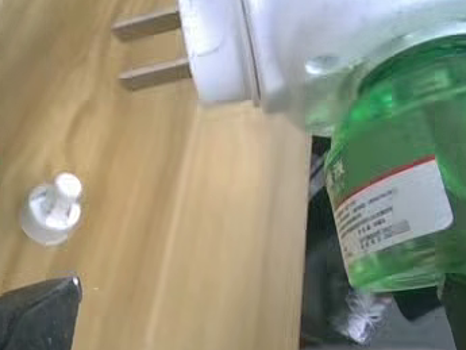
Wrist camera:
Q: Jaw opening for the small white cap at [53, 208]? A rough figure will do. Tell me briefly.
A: Best guess: 3 centimetres.
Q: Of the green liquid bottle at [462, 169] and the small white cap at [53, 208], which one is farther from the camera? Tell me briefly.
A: The small white cap, by depth.
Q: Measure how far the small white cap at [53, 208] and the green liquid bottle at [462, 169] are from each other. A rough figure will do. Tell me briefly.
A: Close to 21 centimetres.
